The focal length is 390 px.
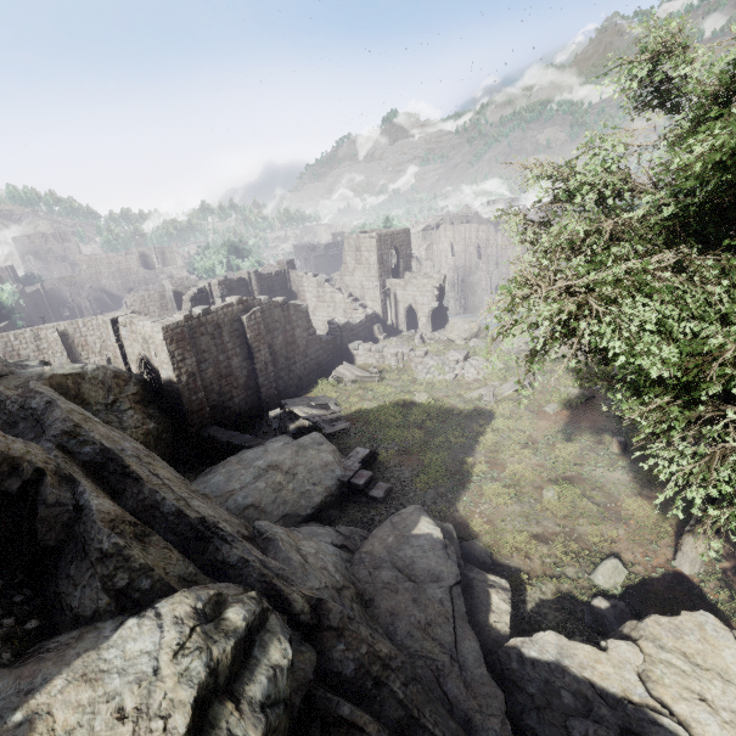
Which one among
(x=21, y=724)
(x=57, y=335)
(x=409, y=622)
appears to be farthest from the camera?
(x=57, y=335)

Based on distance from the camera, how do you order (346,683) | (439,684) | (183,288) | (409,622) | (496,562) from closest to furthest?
(346,683)
(439,684)
(409,622)
(496,562)
(183,288)

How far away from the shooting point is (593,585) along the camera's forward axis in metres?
10.9

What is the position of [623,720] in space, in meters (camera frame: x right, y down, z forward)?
(4.40, 6.09, 6.74)

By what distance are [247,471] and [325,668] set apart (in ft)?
35.3

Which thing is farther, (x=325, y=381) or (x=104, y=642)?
(x=325, y=381)

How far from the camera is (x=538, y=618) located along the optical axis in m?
10.2

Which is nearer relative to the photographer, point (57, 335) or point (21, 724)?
point (21, 724)

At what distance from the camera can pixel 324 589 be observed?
866 centimetres

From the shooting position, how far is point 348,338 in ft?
106

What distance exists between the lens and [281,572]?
24.1 ft

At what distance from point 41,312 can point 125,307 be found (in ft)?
118

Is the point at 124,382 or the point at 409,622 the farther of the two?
the point at 124,382

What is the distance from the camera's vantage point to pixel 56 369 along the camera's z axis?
1500cm

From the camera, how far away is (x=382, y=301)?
3999 cm

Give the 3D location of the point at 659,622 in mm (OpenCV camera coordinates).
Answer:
(5655, 4928, 7591)

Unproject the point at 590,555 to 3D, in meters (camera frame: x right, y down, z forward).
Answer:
(6.70, 5.64, 11.79)

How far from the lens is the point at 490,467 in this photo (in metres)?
16.5

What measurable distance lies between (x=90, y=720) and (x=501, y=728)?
640 cm

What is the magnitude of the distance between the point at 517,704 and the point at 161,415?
1816 cm

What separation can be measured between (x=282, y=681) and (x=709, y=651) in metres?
7.75

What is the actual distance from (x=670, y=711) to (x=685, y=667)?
77cm

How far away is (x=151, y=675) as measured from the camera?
164 inches
